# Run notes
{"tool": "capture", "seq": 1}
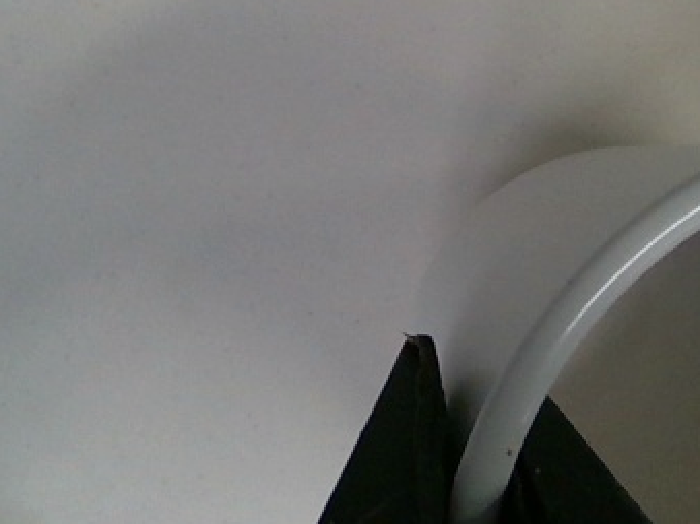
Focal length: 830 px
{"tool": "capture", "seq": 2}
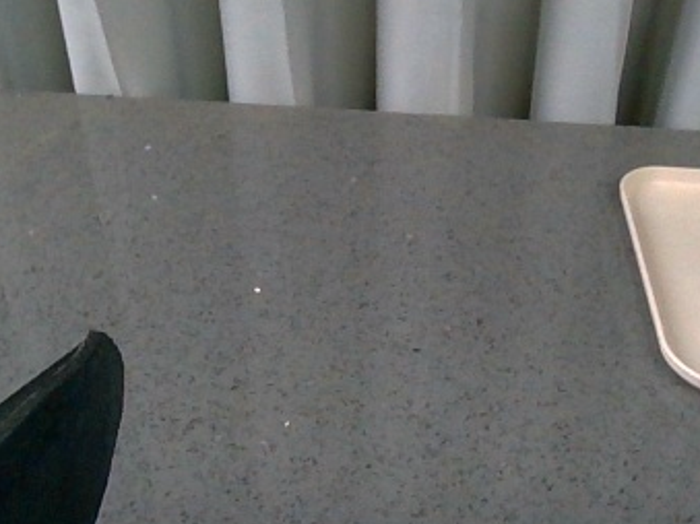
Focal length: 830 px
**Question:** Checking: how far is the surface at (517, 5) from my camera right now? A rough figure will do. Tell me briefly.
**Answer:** About 25 in.

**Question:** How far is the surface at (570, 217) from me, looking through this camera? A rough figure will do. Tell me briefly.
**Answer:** 22 in from the camera.

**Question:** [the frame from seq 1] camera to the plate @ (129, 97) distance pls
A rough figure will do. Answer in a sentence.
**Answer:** The plate @ (129, 97) sits about 7 in away.

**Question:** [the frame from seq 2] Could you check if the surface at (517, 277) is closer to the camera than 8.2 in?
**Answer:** Nope

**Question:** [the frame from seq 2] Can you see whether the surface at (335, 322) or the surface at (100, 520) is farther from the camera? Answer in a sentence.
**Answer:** The surface at (335, 322) sits farther back.

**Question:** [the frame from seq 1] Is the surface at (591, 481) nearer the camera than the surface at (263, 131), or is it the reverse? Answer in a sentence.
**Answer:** The surface at (591, 481) is nearer.

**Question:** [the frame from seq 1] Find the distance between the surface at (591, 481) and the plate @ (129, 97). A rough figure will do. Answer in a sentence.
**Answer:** My estimate is 5 in.

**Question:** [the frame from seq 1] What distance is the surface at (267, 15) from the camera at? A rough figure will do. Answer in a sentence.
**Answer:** The camera is 7 in from the surface at (267, 15).

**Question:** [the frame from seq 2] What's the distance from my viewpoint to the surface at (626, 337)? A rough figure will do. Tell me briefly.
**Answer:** About 18 in.

